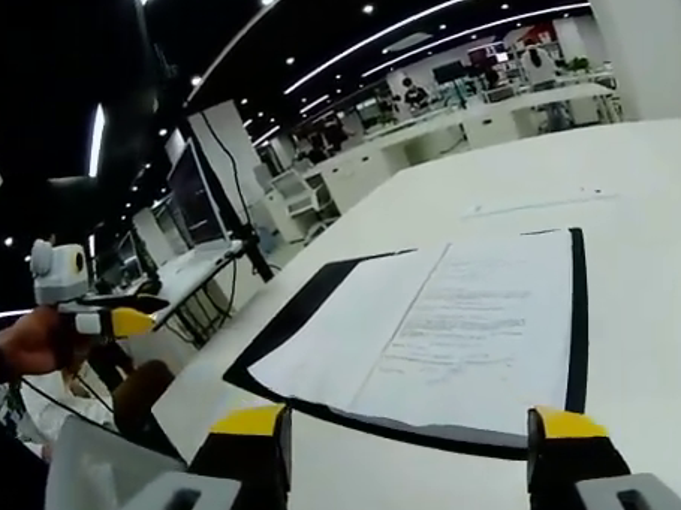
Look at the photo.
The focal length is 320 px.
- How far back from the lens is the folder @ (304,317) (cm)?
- 50.4cm
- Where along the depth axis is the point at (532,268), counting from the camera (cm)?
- 31.0cm
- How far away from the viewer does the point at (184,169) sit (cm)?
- 65.5cm
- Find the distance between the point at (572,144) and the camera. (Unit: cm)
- 65.3cm
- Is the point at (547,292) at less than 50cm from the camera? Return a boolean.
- true
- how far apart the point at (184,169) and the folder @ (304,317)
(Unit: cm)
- 45.4cm
